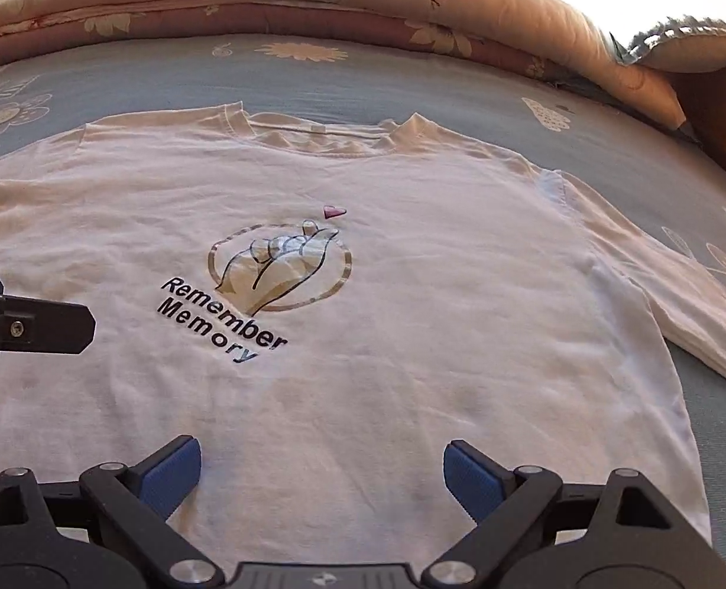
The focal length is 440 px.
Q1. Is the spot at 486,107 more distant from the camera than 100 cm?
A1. No.

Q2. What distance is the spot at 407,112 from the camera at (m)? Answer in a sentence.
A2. The spot at 407,112 has a depth from the camera of 0.450 m.

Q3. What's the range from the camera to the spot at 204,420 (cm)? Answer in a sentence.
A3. The spot at 204,420 has a depth from the camera of 15.9 cm.

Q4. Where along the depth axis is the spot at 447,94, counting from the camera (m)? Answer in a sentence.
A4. The range from the camera to the spot at 447,94 is 0.541 m.

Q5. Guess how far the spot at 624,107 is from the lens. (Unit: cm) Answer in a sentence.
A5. The estimated depth of the spot at 624,107 from the camera is 76.4 cm.

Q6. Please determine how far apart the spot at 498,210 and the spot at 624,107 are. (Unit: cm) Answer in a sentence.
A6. As the crow flies, the spot at 498,210 to the spot at 624,107 is 74.0 cm.

